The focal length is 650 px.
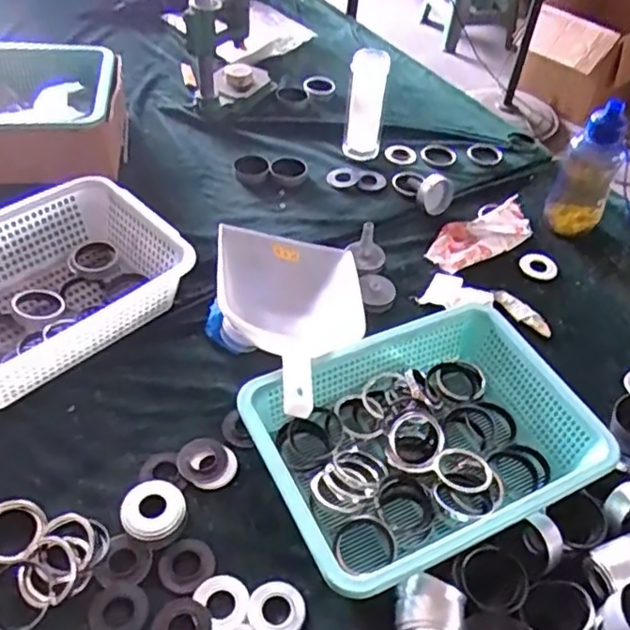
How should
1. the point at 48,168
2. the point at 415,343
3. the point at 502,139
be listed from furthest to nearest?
the point at 502,139
the point at 48,168
the point at 415,343

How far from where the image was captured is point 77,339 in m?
0.798

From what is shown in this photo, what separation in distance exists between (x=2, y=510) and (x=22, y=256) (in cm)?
40.1

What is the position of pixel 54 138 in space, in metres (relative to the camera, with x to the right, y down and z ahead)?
(-0.403, -0.273, 1.020)

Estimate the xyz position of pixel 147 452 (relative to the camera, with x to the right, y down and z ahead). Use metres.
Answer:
(-0.201, 0.165, 0.786)

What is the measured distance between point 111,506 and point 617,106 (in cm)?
85.9

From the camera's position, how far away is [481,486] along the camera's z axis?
746 millimetres

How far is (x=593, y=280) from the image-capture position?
101.8 cm

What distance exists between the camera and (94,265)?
0.970 m

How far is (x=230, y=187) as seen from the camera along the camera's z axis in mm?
1102

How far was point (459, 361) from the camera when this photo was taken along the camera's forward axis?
0.860 m

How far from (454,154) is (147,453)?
2.422 feet

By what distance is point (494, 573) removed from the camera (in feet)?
2.295

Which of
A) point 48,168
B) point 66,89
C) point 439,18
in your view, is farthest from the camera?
point 439,18

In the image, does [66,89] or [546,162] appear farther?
[546,162]

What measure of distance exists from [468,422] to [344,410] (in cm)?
15.7

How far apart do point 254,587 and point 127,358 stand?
14.27 inches

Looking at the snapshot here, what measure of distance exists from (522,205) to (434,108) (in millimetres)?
329

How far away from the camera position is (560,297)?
0.989m

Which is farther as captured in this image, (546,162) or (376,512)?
(546,162)

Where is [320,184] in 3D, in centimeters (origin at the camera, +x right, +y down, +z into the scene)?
(1.0, -22.5, 113.0)

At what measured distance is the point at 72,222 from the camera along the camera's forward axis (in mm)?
946

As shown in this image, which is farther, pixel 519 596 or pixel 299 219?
pixel 299 219
